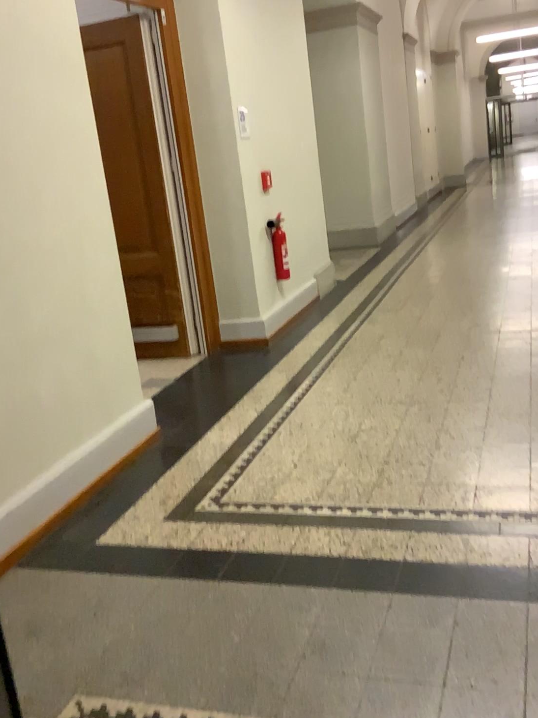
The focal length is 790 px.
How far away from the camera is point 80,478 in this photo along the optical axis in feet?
11.4

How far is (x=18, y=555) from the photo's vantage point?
9.97ft

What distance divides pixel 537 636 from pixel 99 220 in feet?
8.59

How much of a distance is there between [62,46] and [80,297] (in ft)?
3.72

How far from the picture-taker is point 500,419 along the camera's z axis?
12.8 ft

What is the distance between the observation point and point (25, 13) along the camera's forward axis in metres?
3.23

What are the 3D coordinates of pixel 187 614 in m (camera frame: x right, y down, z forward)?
(-0.26, 0.82, 2.57)

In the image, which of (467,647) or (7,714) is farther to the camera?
(467,647)

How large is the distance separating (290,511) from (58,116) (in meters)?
1.99

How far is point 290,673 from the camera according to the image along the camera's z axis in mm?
2214

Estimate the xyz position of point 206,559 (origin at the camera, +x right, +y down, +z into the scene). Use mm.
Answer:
(-230, 730, 2909)

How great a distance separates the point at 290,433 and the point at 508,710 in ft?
7.20

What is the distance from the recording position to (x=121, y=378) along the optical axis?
3.91 metres

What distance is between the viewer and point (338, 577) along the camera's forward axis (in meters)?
2.68

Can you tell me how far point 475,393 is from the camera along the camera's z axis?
4308 millimetres

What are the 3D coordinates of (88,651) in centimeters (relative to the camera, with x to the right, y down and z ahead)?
(-55, 88, 242)

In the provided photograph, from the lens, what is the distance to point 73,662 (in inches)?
93.4

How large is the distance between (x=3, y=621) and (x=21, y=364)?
3.24ft

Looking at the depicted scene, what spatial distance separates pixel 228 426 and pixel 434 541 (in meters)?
1.70
